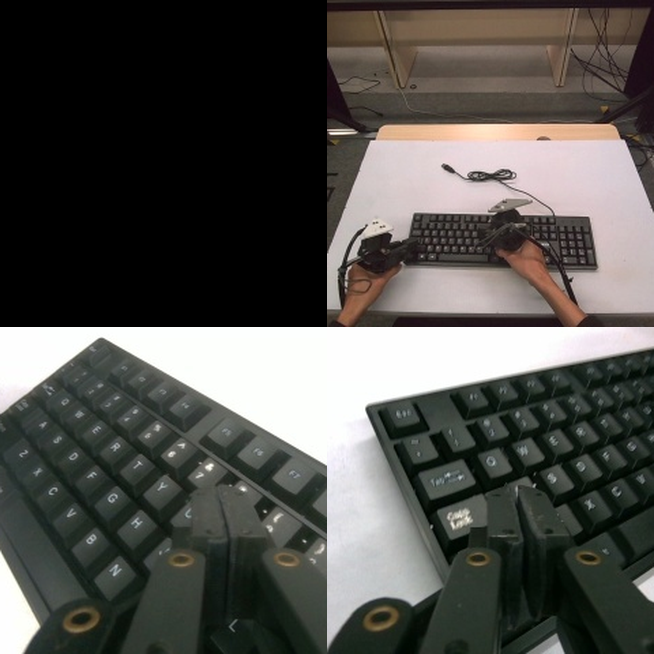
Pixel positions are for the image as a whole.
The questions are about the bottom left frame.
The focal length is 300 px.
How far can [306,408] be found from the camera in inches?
6.13

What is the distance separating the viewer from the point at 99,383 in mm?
188

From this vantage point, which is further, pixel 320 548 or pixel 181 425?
pixel 181 425

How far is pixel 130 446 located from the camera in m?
0.156

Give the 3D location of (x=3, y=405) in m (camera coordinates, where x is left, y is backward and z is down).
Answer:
(0.119, -0.235, -0.063)

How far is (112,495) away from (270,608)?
94 millimetres

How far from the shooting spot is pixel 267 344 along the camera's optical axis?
18.9cm

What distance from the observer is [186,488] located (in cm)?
13.7

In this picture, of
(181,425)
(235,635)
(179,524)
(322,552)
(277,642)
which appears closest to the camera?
(277,642)

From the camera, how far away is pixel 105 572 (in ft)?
0.412

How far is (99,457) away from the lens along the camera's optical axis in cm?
16.0

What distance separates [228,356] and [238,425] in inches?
3.00

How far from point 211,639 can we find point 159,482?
0.073 metres

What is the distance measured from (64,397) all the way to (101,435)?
0.155 feet

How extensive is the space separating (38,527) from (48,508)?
0.010m

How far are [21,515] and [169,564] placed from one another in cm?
11.4

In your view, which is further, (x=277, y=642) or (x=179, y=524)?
(x=179, y=524)

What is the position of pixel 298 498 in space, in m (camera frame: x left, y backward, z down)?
(-0.053, -0.116, 0.003)

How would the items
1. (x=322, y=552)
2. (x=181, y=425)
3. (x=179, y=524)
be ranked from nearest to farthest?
(x=322, y=552), (x=179, y=524), (x=181, y=425)

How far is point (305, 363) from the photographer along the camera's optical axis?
0.172 meters

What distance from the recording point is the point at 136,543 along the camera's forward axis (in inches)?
5.03

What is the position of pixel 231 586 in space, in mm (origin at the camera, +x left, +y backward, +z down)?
(-18, -78, 25)

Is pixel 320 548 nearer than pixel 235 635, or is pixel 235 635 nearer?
pixel 235 635
